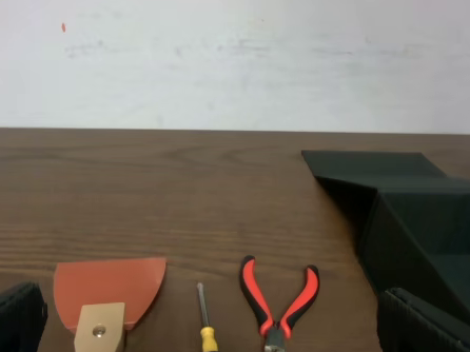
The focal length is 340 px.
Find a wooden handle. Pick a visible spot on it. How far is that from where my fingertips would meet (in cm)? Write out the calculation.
Where the fingertips would meet: at (210, 304), depth: about 9.5 cm
Wooden handle: at (99, 333), depth: about 25.8 cm
Ahead = object depth - fingertip depth = 25.8 - 9.5 = 16.3 cm
Right of the fingertips: about -8.6 cm
Down from the fingertips: about 8.0 cm
Total distance = sqrt(ahead^2 + right^2 + down^2) = sqrt(16.3^2 + (-8.6)^2 + 8.0^2) = 20.1 cm
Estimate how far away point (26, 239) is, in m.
0.364
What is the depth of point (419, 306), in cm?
8.0
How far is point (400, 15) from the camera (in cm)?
57.8
